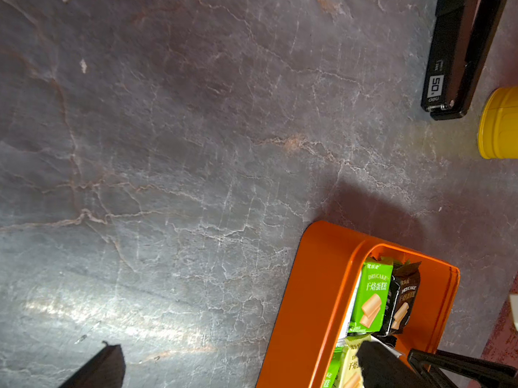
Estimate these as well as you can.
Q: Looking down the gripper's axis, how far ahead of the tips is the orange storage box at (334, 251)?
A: 10.2 cm.
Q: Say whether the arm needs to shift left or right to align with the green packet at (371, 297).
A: Right.
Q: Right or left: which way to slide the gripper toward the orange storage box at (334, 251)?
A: Right.
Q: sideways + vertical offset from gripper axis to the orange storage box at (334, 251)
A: Right by 7.3 cm, down by 2.5 cm.
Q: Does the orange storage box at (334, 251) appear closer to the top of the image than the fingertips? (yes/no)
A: Yes.
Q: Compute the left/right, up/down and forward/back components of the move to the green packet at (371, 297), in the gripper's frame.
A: Right by 12.7 cm, down by 9.0 cm, forward by 12.2 cm.
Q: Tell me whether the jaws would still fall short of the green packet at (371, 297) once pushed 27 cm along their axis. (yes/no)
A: No.
